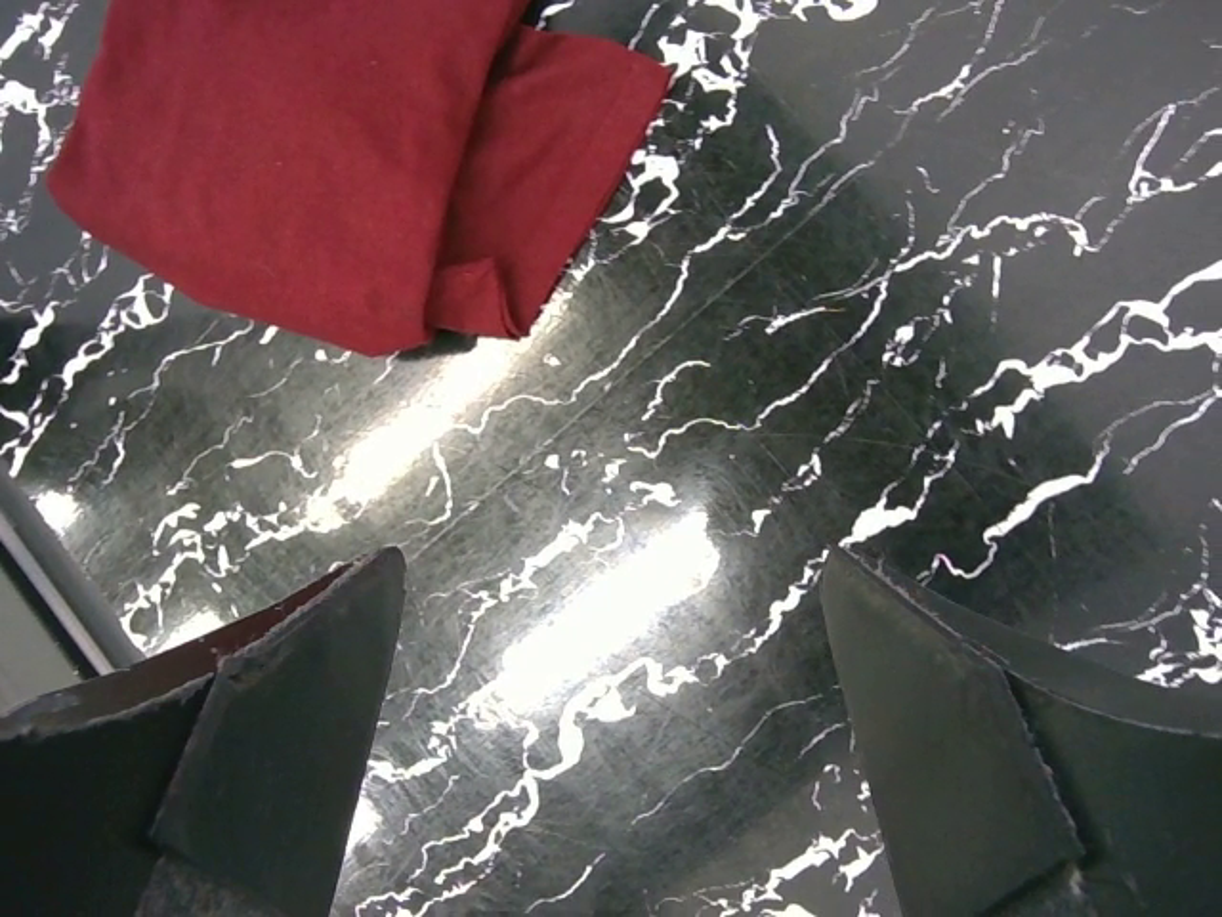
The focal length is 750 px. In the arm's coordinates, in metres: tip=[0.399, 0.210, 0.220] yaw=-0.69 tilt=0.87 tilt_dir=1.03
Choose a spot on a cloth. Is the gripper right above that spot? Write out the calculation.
Cloth: pixel (363, 176)
Where the gripper would land: (691, 501)
Offset right in the picture ~ -0.146 m
Offset up in the picture ~ 0.150 m
Picture right, in the arm's axes = (cos(yaw), sin(yaw)) = (cos(-0.69), sin(-0.69)) = (0.771, -0.637)
Picture up, in the arm's axes = (-sin(yaw), cos(yaw)) = (0.637, 0.771)
Move = offset right * picture right + offset up * picture up = -0.146 * (0.771, -0.637) + 0.150 * (0.637, 0.771) = (-0.017, 0.209) m
New position = tip + move = (0.399, 0.210) + (-0.017, 0.209) = (0.382, 0.419) m
Distance to move = sqrt((-0.017)**2 + 0.209**2) = 0.210 m
Lined up (within 0.02 m)? 0.210 >= 0.02, so no
